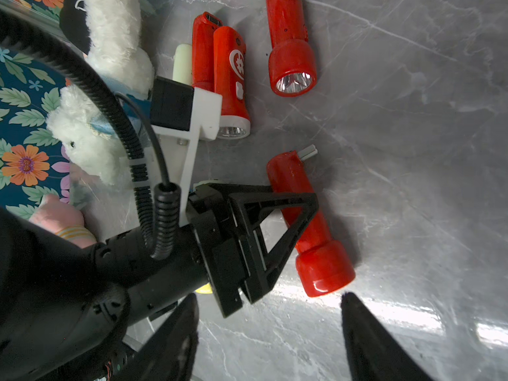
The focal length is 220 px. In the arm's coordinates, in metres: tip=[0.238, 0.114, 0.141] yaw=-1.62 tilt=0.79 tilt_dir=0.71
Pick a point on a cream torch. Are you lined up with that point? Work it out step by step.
Cream torch: pixel (182, 61)
Spot straight below the gripper: (347, 248)
Gap right in the picture ≈ -0.200 m
Gap up in the picture ≈ 0.214 m
Picture right, in the arm's axes = (cos(yaw), sin(yaw)) = (cos(-1.62), sin(-1.62)) = (-0.049, -0.999)
Picture up, in the arm's axes = (-sin(yaw), cos(yaw)) = (0.999, -0.049)
Move = gap right × picture right + gap up × picture up = -0.200 × (-0.049, -0.999) + 0.214 × (0.999, -0.049) = (0.224, 0.189) m
Goal = tip + move = (0.238, 0.114) + (0.224, 0.189) = (0.462, 0.303) m
Distance to move = √(0.224² + 0.189²) = 0.293 m
Lined up (within 0.02 m)? 0.293 ≥ 0.02, so no
